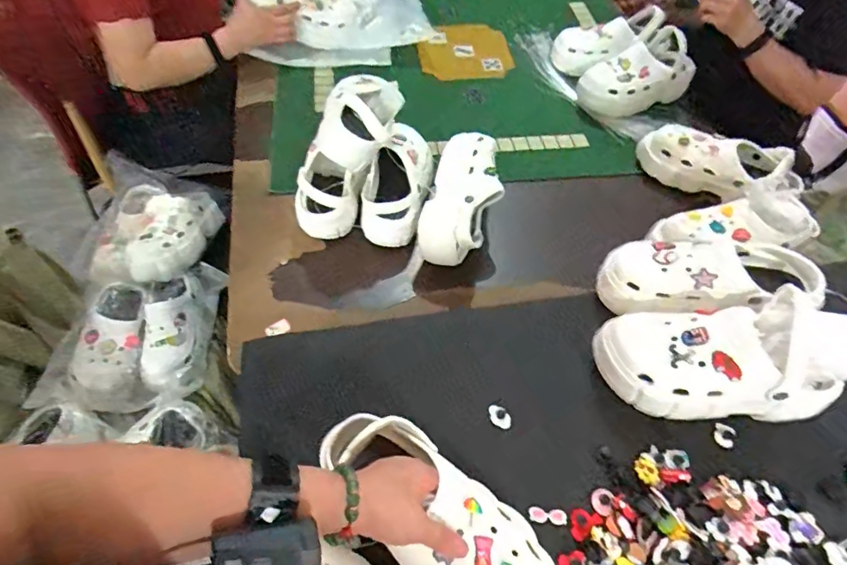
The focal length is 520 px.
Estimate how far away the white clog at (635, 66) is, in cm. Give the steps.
Edges: (576, 101), (686, 46)
Physical span ~ 25.8 cm
Apparent span = sqrt((686 - 576)**2 + (101 - 46)**2) = 123 px
Depth = focal length * physical span / apparent span = 520 * 25.8 / 123 = 109.1 cm
